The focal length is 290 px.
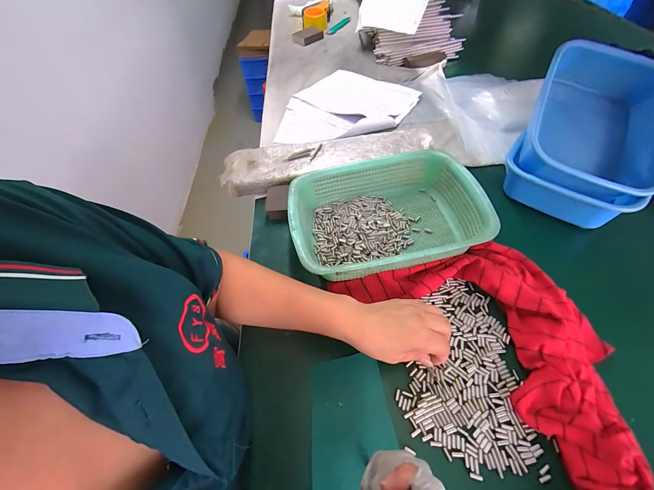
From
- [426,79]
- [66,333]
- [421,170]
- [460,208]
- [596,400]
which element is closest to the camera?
[66,333]

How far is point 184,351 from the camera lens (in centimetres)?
22.3

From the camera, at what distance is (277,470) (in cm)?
32.4

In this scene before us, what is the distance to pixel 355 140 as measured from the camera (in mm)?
626

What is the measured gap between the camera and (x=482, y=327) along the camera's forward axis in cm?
40.3

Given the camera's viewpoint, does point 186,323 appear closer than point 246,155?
Yes

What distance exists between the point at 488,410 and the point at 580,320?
0.194 m

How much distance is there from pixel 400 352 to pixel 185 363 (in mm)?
230

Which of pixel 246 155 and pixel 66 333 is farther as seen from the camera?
pixel 246 155

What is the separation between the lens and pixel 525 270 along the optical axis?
0.436 m

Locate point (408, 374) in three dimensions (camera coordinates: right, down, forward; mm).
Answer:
(107, 170, 373)

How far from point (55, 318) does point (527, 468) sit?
1.448 feet

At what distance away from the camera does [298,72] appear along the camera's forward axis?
0.894 meters

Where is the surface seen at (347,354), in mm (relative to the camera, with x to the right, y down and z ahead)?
(28, 151, 395)

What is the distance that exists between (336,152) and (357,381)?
442 millimetres

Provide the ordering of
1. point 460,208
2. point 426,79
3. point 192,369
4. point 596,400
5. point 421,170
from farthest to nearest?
point 426,79 → point 421,170 → point 460,208 → point 596,400 → point 192,369

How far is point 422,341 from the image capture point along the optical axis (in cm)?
32.8

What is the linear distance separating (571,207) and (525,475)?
1.337 feet

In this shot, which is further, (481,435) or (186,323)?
(481,435)

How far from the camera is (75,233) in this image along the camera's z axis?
19.5 centimetres

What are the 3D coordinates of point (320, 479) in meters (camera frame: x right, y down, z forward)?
(-0.007, 0.262, 0.318)

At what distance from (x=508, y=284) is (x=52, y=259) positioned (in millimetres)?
478

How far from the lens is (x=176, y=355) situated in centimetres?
21.7
